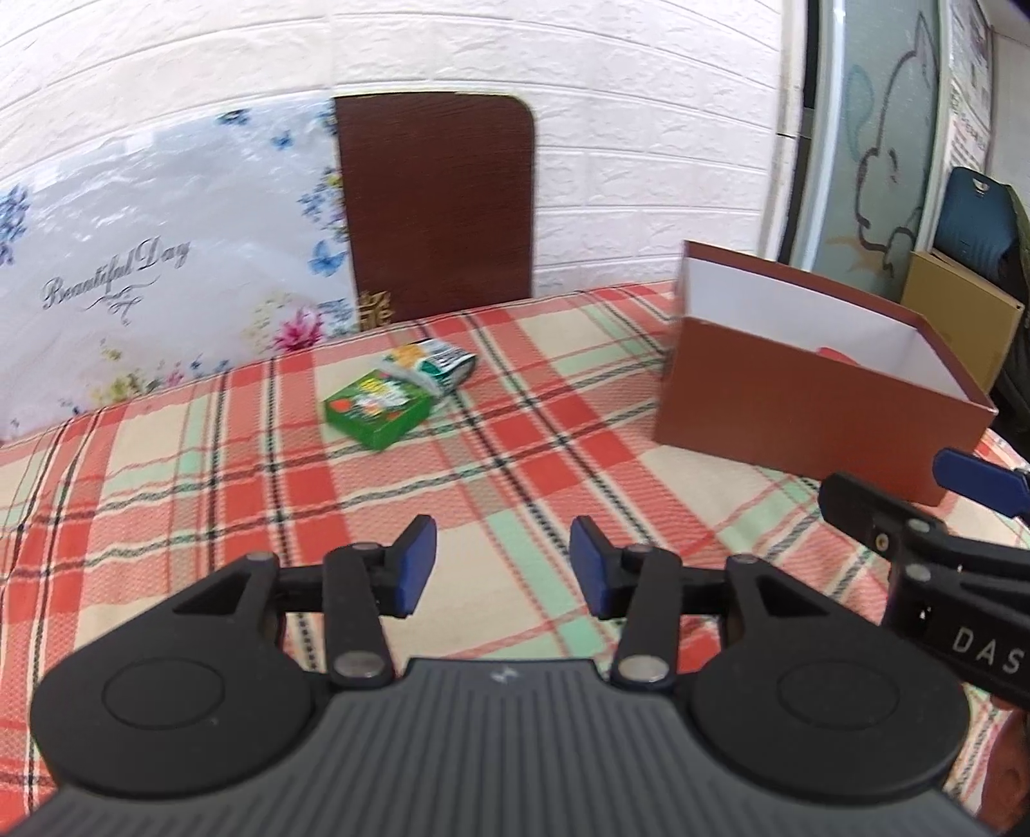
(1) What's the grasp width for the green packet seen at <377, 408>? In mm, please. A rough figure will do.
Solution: About 61 millimetres across.
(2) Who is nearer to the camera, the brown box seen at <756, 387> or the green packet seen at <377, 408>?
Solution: Going with the brown box.
